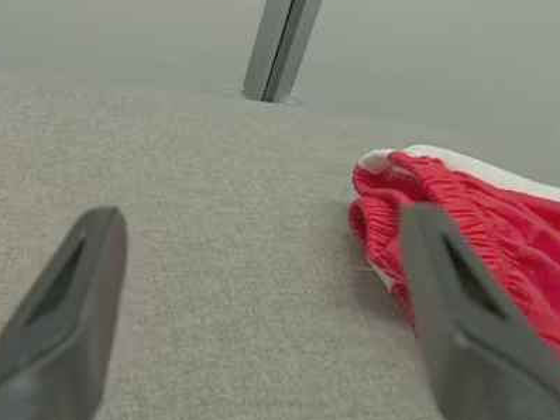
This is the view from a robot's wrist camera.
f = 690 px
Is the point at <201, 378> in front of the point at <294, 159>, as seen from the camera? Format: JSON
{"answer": true}
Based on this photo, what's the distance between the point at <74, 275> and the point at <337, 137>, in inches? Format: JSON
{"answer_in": 14.3}
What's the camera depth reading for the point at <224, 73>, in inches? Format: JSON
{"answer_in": 29.7}
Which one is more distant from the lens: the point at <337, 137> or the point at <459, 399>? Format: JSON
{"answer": "point at <337, 137>"}
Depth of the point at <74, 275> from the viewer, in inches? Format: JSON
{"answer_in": 3.5}
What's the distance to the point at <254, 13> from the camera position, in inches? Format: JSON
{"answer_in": 28.4}
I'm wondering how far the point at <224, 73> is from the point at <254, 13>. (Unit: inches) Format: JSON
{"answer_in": 2.9}
